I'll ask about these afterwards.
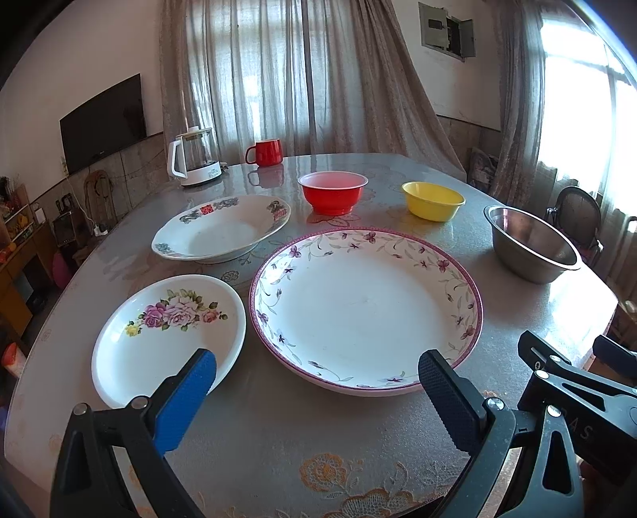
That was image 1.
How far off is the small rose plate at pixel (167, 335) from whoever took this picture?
187 mm
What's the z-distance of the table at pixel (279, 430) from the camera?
133 mm
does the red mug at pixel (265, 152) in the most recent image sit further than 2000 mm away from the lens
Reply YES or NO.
NO
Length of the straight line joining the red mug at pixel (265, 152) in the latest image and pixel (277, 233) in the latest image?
492 mm
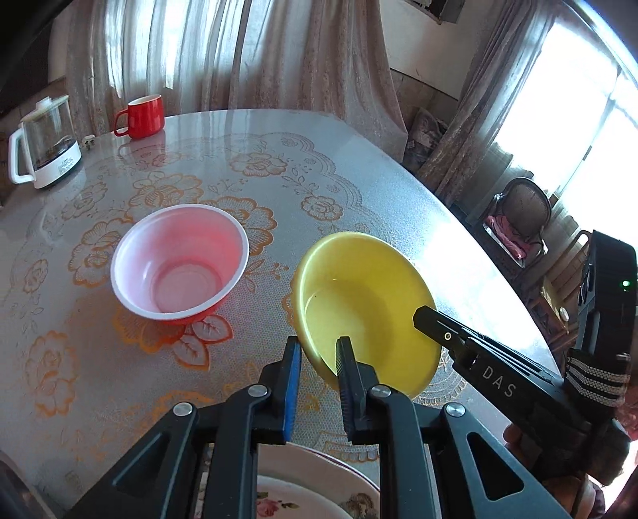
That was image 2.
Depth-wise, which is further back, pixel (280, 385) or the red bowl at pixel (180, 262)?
The red bowl at pixel (180, 262)
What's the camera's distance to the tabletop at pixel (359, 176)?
407 mm
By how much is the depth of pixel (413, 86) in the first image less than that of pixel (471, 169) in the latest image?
322 mm
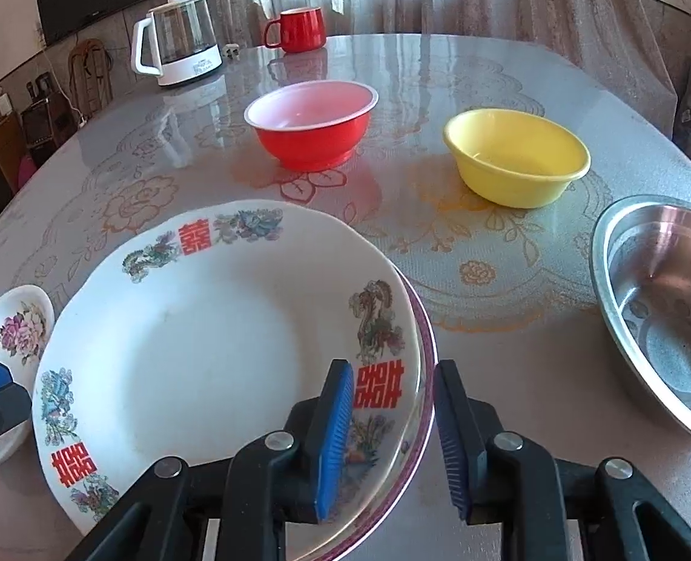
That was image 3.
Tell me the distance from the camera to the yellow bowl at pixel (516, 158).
283 mm
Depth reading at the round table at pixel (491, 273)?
214 mm
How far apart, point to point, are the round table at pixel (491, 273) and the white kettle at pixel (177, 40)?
658 mm
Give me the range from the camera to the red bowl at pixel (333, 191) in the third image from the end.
334 mm
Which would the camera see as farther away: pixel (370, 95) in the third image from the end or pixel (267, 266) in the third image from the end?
Pixel (370, 95) in the third image from the end
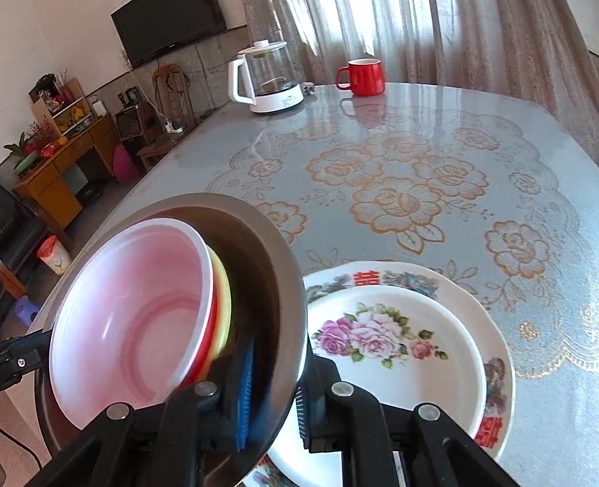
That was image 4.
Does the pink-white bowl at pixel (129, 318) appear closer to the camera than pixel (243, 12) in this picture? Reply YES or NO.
YES
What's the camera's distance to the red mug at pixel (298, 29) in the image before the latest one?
576 mm
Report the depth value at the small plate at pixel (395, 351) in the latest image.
189 mm
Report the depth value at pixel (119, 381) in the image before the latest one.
173 mm
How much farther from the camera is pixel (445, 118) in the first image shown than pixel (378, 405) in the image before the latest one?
1723 mm
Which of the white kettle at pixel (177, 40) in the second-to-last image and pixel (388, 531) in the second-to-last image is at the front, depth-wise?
Pixel (388, 531) in the second-to-last image
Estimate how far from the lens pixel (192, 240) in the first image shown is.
318 mm
